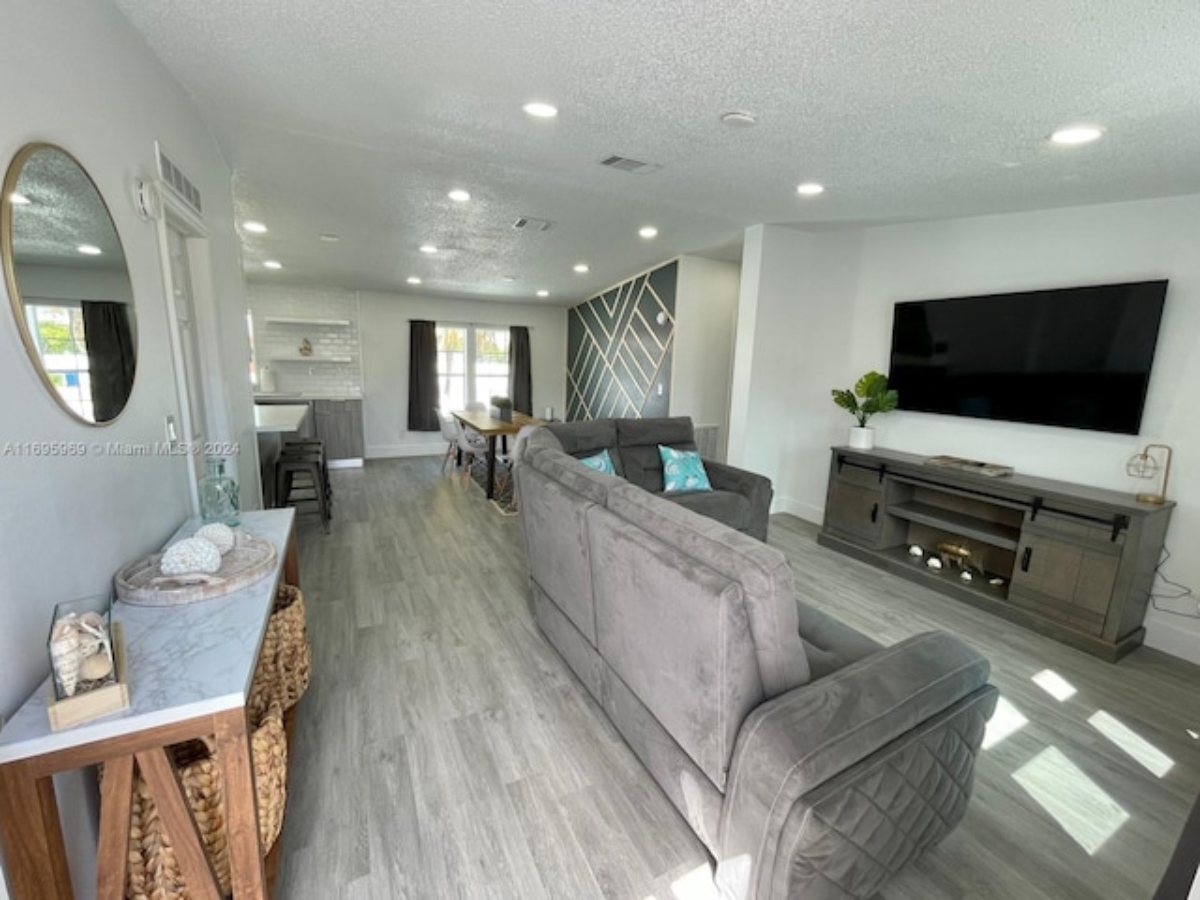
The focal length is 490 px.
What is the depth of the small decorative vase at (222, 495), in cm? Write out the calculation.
Endpoints: (219, 456), (219, 523)
Actual size ≈ 24.6 cm
Size in pixels = 523 - 456 = 67 px
Depth = focal length * actual size / size in pixels = 490 * 24.6 / 67 = 179.9 cm
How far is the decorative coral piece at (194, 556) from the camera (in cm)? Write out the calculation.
Endpoints: (160, 559), (222, 556)
Actual size ≈ 17.2 cm
Size in pixels = sqrt((222 - 160)^2 + (559 - 556)^2) = 62 px
Depth = focal length * actual size / size in pixels = 490 * 17.2 / 62 = 135.9 cm
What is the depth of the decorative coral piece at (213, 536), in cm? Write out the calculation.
Endpoints: (201, 525), (233, 548)
Actual size ≈ 12.1 cm
Size in pixels = sqrt((233 - 201)^2 + (548 - 525)^2) = 39 px
Depth = focal length * actual size / size in pixels = 490 * 12.1 / 39 = 152.0 cm
